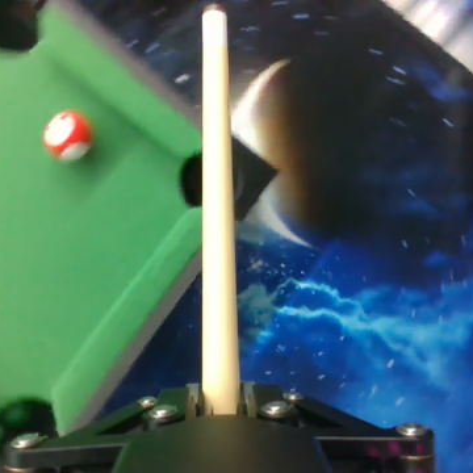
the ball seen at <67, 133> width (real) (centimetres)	2.6
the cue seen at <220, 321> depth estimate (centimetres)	16.9
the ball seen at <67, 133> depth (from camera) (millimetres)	318
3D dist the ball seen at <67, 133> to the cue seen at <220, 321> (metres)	0.187
